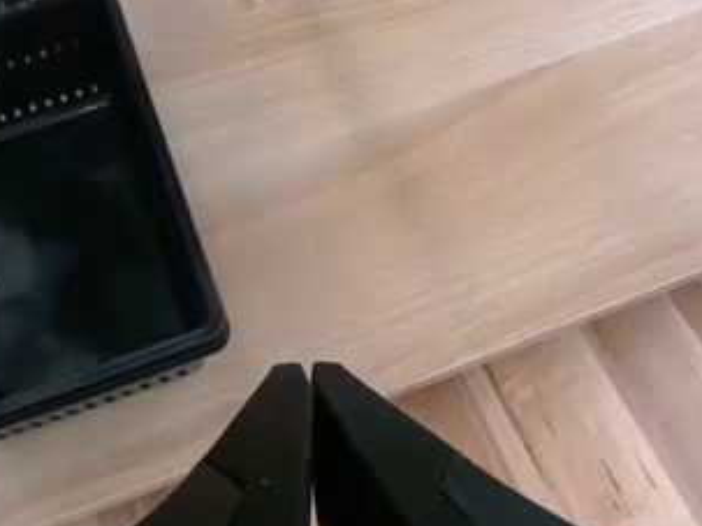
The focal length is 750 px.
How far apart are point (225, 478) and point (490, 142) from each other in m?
0.287

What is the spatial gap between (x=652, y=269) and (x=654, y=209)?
27 mm

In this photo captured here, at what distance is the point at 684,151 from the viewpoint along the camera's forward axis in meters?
0.335

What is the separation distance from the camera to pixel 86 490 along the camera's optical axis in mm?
266

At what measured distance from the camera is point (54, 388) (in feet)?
0.787

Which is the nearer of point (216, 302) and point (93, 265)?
point (216, 302)

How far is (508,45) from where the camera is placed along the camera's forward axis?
0.360 m

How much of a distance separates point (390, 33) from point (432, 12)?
2.3cm

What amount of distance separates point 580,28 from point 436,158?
0.319ft

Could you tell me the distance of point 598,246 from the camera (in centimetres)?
31.6

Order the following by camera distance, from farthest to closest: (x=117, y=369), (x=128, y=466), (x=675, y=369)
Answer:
(x=675, y=369)
(x=128, y=466)
(x=117, y=369)

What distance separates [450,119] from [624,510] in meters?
0.177

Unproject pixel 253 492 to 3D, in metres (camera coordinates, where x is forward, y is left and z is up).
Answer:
(0.066, 0.009, -0.020)

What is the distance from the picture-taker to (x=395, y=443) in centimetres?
7.8

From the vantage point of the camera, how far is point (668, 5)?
0.369 meters

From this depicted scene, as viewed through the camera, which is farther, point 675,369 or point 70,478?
point 675,369

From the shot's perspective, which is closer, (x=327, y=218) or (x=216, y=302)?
(x=216, y=302)

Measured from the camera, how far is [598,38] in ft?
1.186

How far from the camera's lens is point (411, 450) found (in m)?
0.077

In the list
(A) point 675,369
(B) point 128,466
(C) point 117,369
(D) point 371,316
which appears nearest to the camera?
(C) point 117,369

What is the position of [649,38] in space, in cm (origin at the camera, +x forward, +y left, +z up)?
(36.1, -13.3, 10.2)

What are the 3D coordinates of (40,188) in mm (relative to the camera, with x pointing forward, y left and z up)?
(312, 135, 32)

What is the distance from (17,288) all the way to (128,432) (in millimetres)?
80
